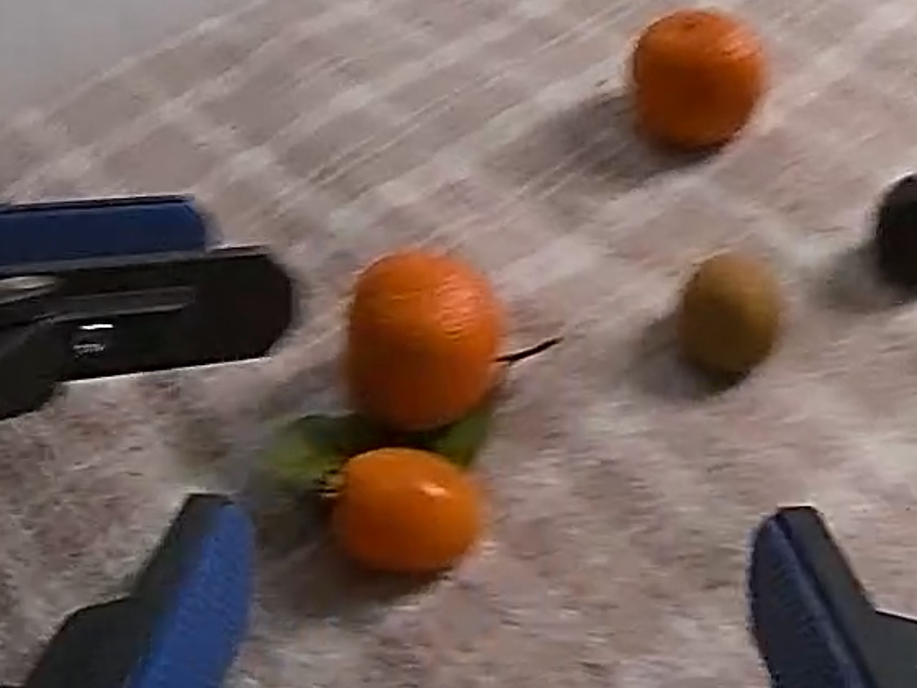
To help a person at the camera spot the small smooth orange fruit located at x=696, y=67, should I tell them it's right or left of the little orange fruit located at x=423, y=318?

right

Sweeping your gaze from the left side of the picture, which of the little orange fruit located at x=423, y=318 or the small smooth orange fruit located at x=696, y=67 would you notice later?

the small smooth orange fruit

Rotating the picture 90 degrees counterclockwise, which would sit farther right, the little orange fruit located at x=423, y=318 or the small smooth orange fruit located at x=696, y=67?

the little orange fruit

